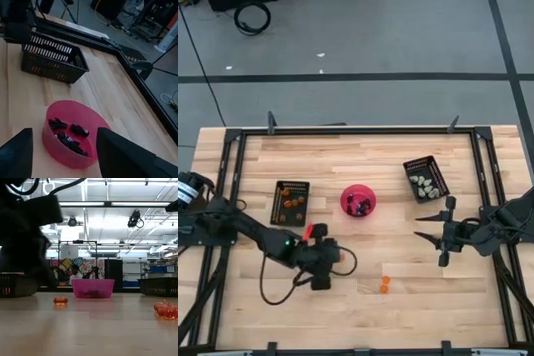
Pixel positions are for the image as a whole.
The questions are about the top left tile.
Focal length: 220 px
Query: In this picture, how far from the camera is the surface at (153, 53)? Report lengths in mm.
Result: 4016 mm
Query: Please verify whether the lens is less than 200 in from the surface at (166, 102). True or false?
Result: true
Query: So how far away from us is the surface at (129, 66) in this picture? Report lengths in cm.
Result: 75.0 cm
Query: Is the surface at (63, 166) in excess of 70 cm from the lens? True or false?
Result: false
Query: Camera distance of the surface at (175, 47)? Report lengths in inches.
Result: 200.0 in
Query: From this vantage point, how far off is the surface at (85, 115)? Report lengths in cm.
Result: 40.5 cm
